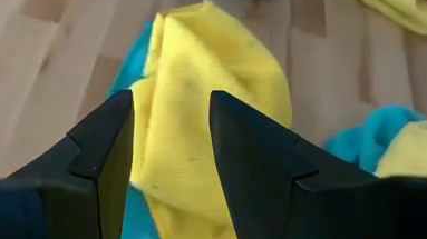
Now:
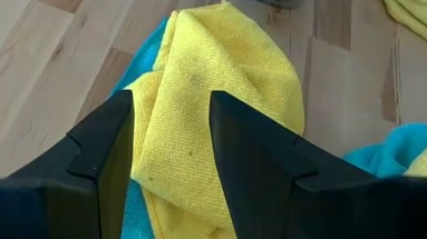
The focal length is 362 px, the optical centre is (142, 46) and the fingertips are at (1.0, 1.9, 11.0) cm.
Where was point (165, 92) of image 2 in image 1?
[160, 98]
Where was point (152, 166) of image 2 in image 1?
[154, 174]
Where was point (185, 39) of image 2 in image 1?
[174, 43]
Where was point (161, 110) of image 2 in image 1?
[158, 118]
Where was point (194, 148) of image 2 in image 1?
[194, 153]
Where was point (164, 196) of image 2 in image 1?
[167, 201]
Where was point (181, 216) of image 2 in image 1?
[184, 217]
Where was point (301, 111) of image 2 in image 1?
[289, 104]
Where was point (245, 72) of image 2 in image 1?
[234, 73]
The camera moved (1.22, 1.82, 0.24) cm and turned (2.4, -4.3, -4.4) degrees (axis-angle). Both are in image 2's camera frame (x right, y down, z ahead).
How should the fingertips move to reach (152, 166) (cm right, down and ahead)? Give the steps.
In image 1: (154, 174)
Lens distortion: small
Without the rotation = (154, 174) rotated by (-2.4, 4.3, 4.4) degrees = (171, 194)
Disparity in y = 194 - 166 = 28 px
Pixels from centre = 194 - 46 = 148 px
Depth = (focal length · move down - pixels from centre · move ahead) / disparity = (362 · 1.82 - 148 · 0.24) / 28 = (658.84 - 35.52) / 28 = 623.32 / 28 = 22.3 cm
Right of the camera = (x - centre x) · depth / focal length = (152 - 142) · 22.3 / 362 = 0.6 cm
Down from the camera = (y - centre y) · depth / focal length = (166 - 46) · 22.3 / 362 = 7.4 cm
Offset = (right, down, depth) - fingertips = (0.6, 7.4, 22.3) - (1.0, 1.9, 11.0) = (-0.4, 5.5, 11.3) cm
If I closed now, would that point be between the fingertips? no
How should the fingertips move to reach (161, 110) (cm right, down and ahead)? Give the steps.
In image 1: (158, 118)
Lens distortion: small
Without the rotation = (158, 118) rotated by (-2.4, 4.3, 4.4) degrees = (179, 136)
Disparity in y = 136 - 110 = 26 px
Pixels from centre = 136 - 46 = 90 px
Depth = (focal length · move down - pixels from centre · move ahead) / disparity = (362 · 1.82 - 90 · 0.24) / 26 = (658.84 - 21.6) / 26 = 637.24 / 26 = 24.5 cm
Right of the camera = (x - centre x) · depth / focal length = (161 - 142) · 24.5 / 362 = 1.3 cm
Down from the camera = (y - centre y) · depth / focal length = (110 - 46) · 24.5 / 362 = 4.3 cm
Offset = (right, down, depth) - fingertips = (1.3, 4.3, 24.5) - (1.0, 1.9, 11.0) = (0.3, 2.4, 13.5) cm
If I closed now, would that point be between the fingertips? no
